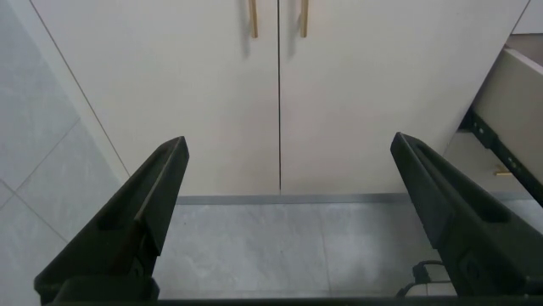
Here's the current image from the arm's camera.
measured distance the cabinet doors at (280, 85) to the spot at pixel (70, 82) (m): 0.399
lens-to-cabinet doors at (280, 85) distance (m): 0.529
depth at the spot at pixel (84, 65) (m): 0.491
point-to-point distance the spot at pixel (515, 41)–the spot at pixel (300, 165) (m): 0.475
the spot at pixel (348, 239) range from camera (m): 0.771
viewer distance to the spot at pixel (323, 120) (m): 0.590
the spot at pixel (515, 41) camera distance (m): 0.482
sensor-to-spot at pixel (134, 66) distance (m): 0.494
